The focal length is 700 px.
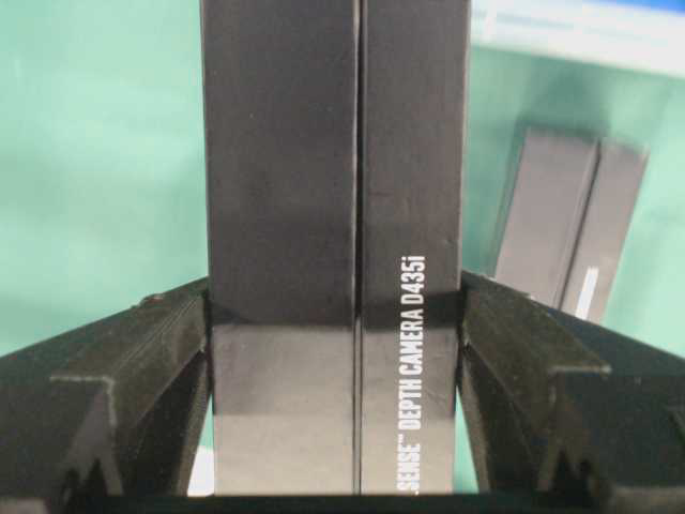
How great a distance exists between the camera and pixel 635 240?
1.306 ft

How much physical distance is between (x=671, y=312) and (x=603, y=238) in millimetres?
123

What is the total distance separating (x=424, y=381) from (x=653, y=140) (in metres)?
0.30

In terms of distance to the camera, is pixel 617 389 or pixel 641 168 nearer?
pixel 617 389

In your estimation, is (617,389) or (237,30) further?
(237,30)

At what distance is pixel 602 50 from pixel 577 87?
22 millimetres

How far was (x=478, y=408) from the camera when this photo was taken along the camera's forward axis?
131 millimetres

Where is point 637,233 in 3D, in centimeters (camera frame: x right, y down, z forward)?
(17.0, -1.8, 39.7)

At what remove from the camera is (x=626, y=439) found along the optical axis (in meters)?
0.08

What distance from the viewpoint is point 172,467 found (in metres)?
0.12

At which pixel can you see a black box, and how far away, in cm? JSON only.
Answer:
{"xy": [333, 214], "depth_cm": 12.7}

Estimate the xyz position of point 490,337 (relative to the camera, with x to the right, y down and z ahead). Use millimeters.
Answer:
(26, 12, 121)

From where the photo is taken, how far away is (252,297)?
0.13 metres

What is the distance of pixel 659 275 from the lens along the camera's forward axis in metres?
0.40

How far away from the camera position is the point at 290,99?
0.12 m

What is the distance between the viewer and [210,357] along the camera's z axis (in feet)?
0.45

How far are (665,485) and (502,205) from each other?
314 mm

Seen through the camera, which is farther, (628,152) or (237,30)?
(628,152)
